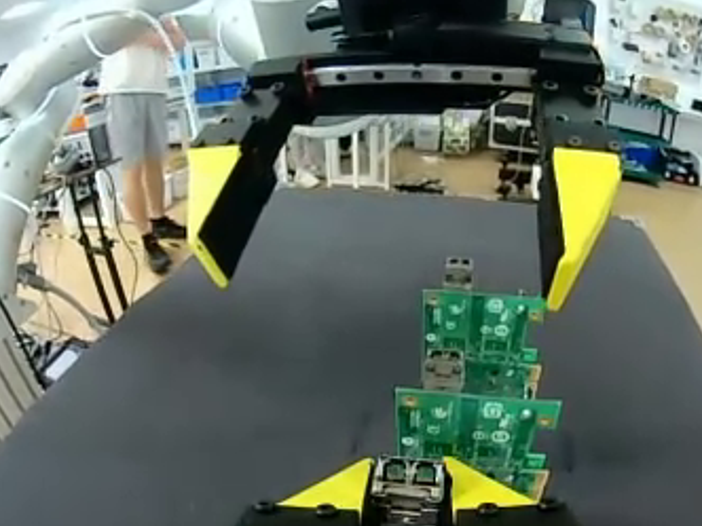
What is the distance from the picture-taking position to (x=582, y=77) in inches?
5.02

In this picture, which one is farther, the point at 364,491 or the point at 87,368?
the point at 87,368

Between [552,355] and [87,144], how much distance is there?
5.248ft

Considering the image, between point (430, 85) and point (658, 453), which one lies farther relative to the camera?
point (658, 453)

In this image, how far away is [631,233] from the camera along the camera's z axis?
609mm

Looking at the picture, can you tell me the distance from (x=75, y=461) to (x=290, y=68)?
0.35 meters

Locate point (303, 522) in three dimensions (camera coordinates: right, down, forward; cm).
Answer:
(-1.1, 5.0, 7.6)

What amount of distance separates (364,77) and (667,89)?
434.7cm

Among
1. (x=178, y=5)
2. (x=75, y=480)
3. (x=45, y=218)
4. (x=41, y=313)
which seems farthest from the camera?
(x=45, y=218)

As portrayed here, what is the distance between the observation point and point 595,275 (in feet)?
1.65

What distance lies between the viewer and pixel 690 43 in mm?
2839

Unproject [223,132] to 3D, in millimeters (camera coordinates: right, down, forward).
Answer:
(-43, -43, 138)

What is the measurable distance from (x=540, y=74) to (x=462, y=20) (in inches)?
1.54

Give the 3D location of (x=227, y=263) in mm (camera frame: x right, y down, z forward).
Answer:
(-37, 0, 130)

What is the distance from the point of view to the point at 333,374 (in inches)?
15.37

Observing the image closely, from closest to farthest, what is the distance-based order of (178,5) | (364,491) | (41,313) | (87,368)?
(364,491), (87,368), (178,5), (41,313)

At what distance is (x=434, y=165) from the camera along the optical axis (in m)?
3.45

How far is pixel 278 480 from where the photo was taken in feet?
0.95

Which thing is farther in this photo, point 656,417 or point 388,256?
point 388,256

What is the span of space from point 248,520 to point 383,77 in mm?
153

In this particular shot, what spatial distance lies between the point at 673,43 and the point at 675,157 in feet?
3.70

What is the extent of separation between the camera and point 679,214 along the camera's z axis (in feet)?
8.39

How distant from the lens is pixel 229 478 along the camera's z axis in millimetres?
293
